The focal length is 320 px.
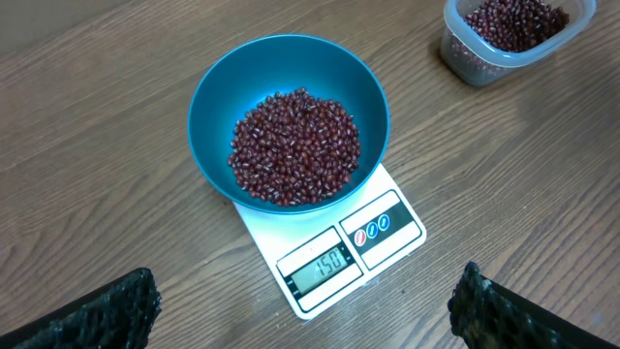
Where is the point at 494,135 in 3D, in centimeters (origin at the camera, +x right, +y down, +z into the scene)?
(21.9, -4.8, 37.4)

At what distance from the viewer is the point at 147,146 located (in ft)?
1.201

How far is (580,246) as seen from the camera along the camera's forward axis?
330 mm

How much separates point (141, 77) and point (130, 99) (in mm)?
34

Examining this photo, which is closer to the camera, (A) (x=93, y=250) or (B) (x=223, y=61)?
(B) (x=223, y=61)

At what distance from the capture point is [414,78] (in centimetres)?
40.1

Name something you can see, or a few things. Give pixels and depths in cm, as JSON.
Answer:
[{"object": "bowl", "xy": [209, 107], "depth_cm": 28.8}, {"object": "scale", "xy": [388, 228], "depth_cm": 31.8}, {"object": "display", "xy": [320, 264], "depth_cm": 30.6}]

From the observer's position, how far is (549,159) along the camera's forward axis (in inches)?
14.34

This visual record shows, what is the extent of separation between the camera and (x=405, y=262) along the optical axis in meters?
0.324

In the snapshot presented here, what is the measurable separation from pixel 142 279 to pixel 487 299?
0.311 ft

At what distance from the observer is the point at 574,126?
1.245 ft

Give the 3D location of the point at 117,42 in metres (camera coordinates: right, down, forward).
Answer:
(-0.260, -0.179, 0.419)

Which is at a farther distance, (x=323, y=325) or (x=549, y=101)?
(x=549, y=101)

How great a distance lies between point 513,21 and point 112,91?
507 millimetres

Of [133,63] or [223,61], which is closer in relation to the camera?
[223,61]

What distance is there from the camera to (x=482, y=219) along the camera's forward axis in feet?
1.114

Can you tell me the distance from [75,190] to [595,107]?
62.7cm

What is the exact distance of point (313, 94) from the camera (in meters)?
0.335
